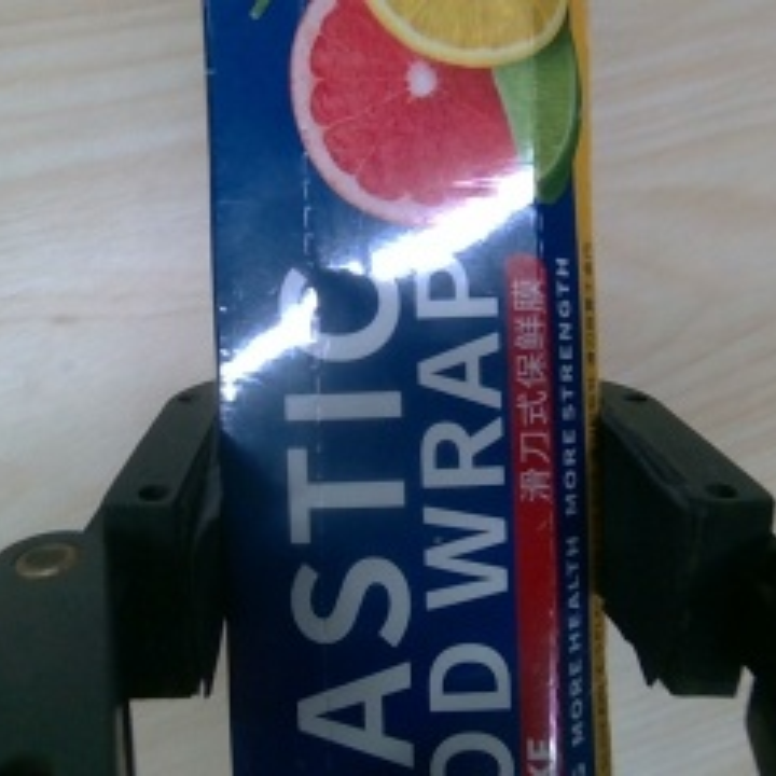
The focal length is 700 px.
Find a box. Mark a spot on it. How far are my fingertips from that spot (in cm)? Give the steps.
Where the fingertips would meet: pixel (399, 435), depth: about 11.4 cm
Box: pixel (402, 205), depth: about 8.4 cm
Forward = object depth - fingertip depth = 8.4 - 11.4 = -3.0 cm
Right of the fingertips: about -0.2 cm
Down from the fingertips: about -2.9 cm
Distance = sqrt(forward^2 + right^2 + down^2) = sqrt((-3.0)^2 + (-0.2)^2 + (-2.9)^2) = 4.2 cm
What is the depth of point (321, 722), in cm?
8.2
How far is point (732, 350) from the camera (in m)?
0.15
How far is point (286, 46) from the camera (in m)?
0.08
